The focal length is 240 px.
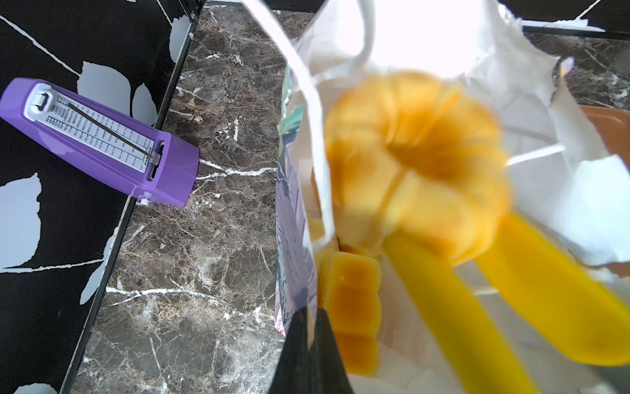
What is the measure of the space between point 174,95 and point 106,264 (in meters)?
0.298

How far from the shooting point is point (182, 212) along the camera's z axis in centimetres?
37.0

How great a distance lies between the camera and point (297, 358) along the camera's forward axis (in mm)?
71

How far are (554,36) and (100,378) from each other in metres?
0.861

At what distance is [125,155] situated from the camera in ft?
0.923

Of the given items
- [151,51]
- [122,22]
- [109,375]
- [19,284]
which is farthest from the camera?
[151,51]

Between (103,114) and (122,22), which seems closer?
(103,114)

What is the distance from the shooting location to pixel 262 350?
328 mm

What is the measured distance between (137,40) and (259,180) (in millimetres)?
317

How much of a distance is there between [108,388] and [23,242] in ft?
0.683

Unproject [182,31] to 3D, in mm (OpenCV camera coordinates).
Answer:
(-284, -332, 485)

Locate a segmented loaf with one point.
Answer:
[353, 310]

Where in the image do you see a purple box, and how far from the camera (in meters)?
(99, 142), 0.251 meters

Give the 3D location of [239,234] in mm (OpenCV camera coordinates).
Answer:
(-114, 51, 361)

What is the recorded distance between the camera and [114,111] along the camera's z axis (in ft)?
0.867

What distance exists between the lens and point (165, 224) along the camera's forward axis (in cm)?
36.7

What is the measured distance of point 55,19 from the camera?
0.894 ft

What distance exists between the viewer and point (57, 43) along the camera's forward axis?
0.919ft

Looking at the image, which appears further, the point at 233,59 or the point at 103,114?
the point at 233,59

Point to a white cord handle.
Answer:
(314,123)
